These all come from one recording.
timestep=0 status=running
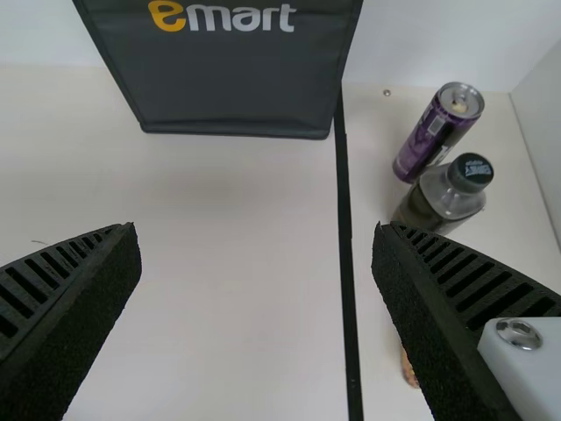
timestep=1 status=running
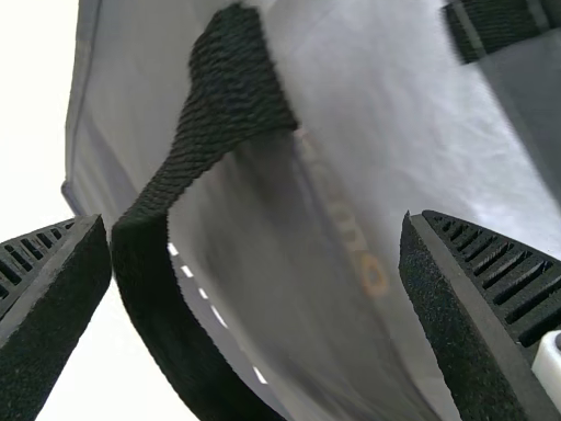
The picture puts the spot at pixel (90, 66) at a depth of 0.22 meters.
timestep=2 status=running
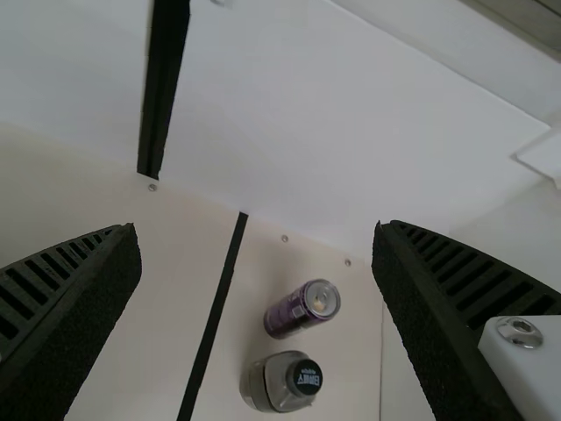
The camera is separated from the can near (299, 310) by 0.46 meters.
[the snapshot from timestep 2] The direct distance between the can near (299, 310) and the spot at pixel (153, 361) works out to 0.22 meters.
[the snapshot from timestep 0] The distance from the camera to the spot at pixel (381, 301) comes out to 0.44 meters.
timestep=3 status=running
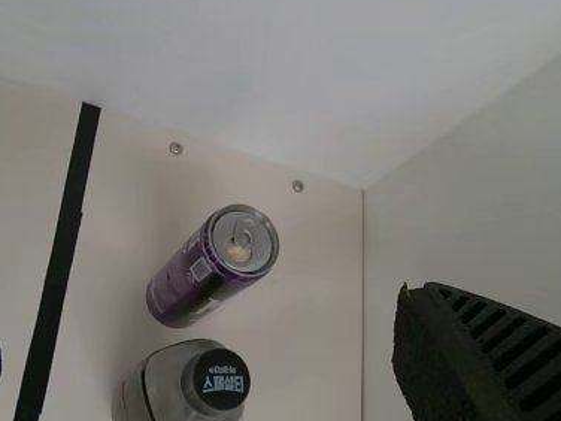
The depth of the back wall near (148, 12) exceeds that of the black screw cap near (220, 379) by 0.13 meters.
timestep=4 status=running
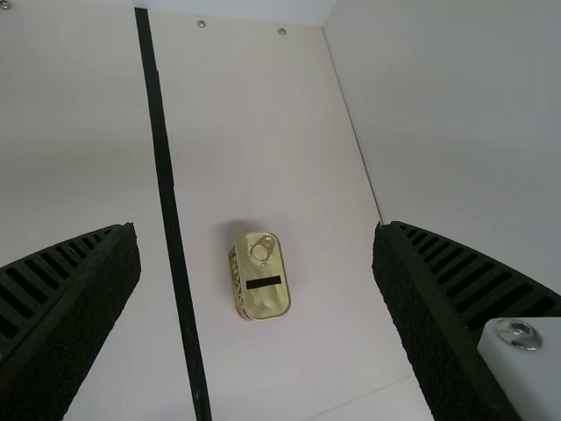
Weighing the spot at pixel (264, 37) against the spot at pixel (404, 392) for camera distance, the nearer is the spot at pixel (404, 392).
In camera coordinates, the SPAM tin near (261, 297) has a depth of 0.39 meters.
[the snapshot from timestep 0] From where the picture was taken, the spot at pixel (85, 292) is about 0.08 meters away.
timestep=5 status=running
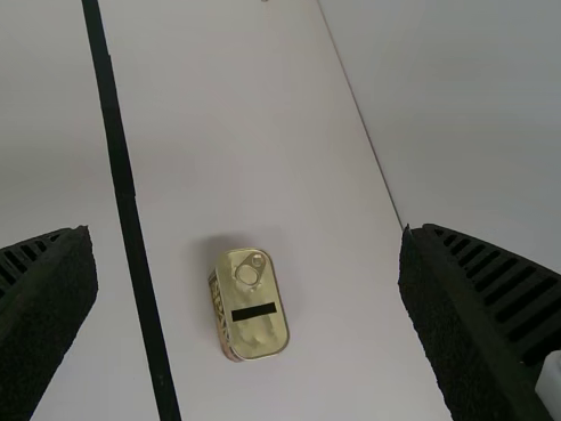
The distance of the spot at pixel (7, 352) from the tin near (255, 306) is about 0.34 meters.
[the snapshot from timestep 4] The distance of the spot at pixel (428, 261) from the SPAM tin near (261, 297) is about 0.32 meters.
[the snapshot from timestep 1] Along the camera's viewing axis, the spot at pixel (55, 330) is 0.09 meters out.
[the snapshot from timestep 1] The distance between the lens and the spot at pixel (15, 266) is 0.09 meters.
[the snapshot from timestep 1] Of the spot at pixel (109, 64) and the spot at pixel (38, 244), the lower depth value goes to the spot at pixel (38, 244).
